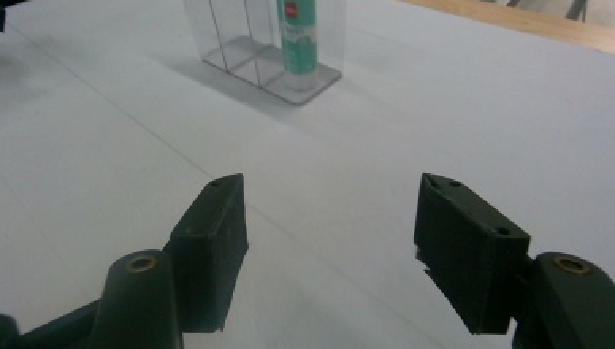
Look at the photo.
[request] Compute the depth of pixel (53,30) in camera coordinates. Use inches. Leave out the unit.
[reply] 15.1
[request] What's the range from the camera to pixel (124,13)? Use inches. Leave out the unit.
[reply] 16.0
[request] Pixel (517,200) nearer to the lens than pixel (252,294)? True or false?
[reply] False.
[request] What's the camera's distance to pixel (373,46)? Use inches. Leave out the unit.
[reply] 12.6
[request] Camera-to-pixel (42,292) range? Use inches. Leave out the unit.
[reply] 6.7
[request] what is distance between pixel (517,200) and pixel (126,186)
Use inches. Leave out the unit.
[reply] 9.3
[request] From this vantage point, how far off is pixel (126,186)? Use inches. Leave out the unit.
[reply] 8.6
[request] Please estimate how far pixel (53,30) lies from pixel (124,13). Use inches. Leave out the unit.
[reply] 3.1
